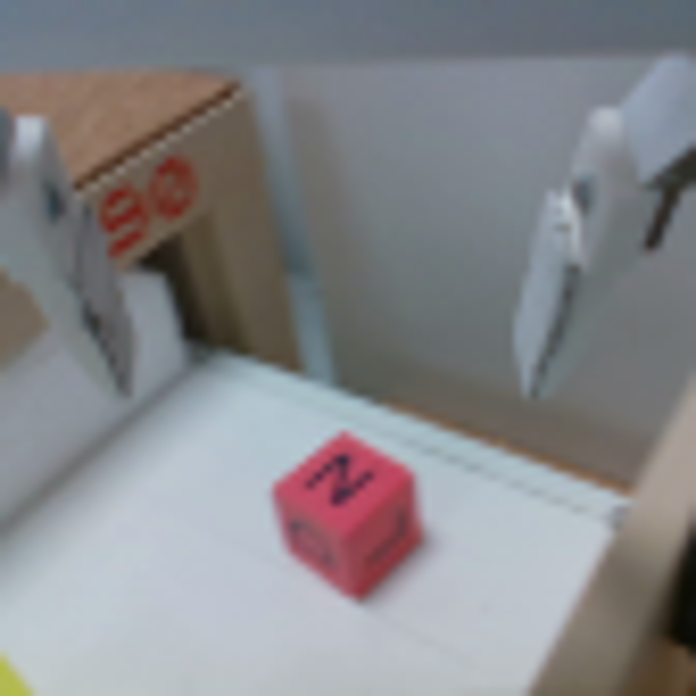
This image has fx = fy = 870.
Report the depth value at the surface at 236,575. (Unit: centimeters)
30.5
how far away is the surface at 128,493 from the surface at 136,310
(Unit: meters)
0.076
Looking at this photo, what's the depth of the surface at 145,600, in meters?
0.300
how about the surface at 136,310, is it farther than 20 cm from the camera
Yes.
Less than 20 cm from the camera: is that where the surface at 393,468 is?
No.
